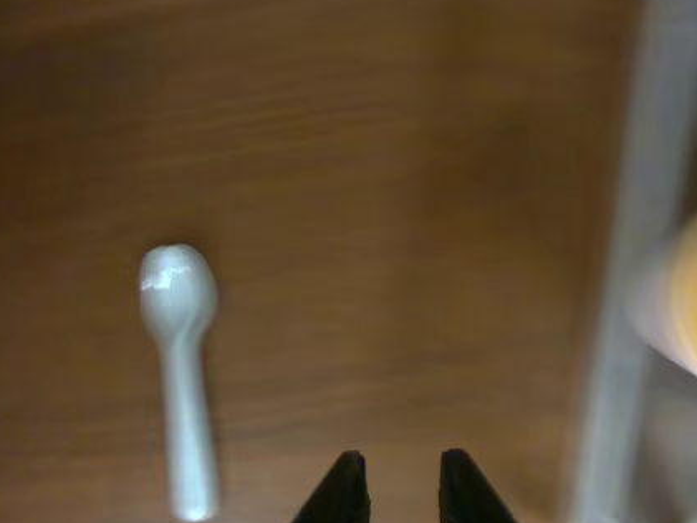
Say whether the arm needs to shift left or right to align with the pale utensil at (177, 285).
Left.

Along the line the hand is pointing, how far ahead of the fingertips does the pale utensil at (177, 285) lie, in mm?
Close to 218 mm.

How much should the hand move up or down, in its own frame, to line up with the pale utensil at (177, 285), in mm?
It's 68 mm down in the gripper's frame.

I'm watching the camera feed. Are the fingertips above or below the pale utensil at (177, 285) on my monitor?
In the 2D image, the fingertips are below the pale utensil at (177, 285).

